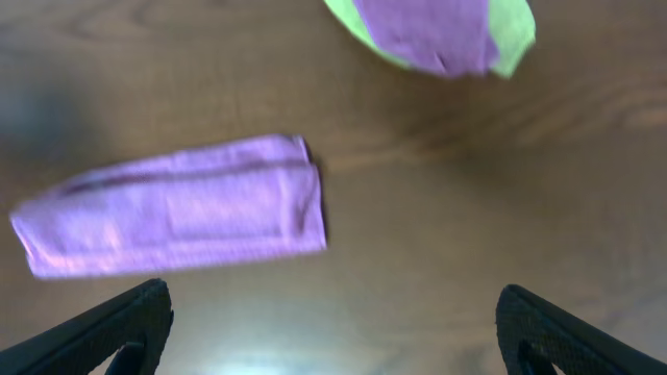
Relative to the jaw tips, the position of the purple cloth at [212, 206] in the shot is higher.
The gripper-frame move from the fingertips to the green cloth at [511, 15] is 17.9 cm right, 8.8 cm up and 30.6 cm forward.
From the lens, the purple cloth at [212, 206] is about 33.7 cm away.
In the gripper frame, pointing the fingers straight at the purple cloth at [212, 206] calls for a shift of 12.0 cm left and 8.8 cm down.
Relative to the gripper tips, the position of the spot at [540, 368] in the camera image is lower.
